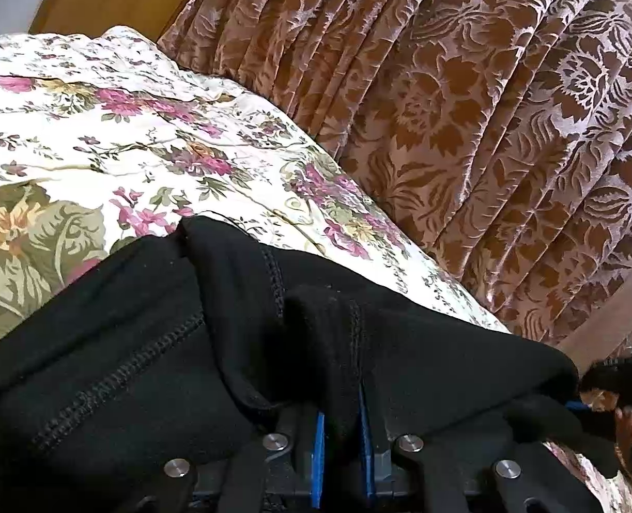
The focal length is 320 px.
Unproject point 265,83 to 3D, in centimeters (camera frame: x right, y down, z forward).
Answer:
(-9.0, -30.2, 49.1)

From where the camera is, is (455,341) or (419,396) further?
(455,341)

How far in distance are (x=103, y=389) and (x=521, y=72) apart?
22.04 inches

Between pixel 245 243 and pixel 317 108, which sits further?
pixel 317 108

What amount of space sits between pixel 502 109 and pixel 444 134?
0.10 meters

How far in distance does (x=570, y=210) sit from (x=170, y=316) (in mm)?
562

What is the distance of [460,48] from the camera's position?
1.217 feet

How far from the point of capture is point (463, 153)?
1.393 ft

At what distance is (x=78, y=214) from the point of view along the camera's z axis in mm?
118

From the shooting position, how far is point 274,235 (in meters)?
0.23

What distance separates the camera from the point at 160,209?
173mm

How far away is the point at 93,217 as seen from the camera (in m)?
0.12

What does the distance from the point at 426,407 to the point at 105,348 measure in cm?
13.2

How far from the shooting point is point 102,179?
15.1cm

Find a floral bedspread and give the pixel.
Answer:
[82,143]

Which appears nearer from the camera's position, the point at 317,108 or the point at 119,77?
the point at 119,77

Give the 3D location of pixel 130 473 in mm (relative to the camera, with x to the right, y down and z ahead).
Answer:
(-53, 57, 61)

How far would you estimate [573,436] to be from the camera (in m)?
0.12
